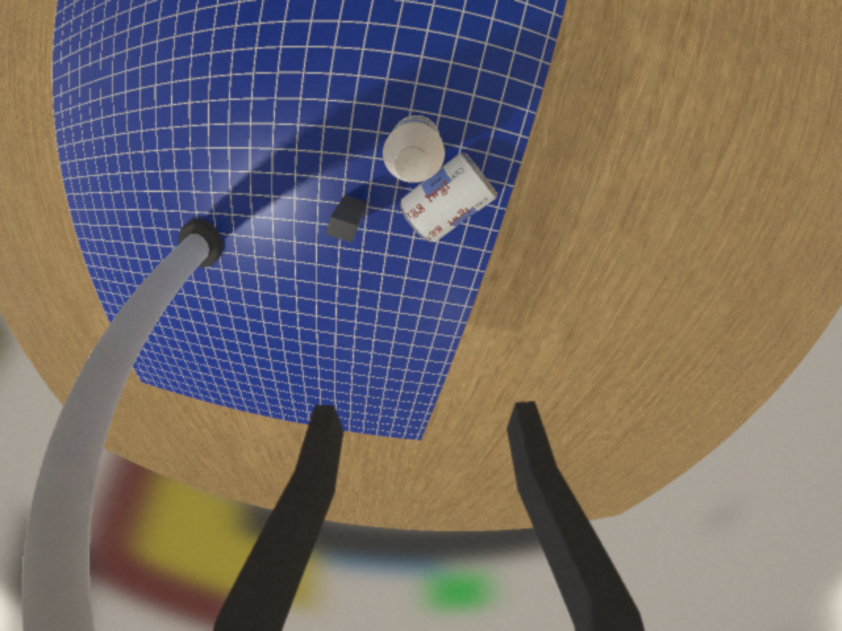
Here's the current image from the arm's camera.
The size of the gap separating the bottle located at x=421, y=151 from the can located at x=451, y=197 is 0.016 meters.
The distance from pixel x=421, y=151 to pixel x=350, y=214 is 0.171 meters.
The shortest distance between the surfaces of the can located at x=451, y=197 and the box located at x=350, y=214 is 0.050 meters.
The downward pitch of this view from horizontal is 51°.
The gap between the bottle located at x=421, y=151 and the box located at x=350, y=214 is 0.086 meters.
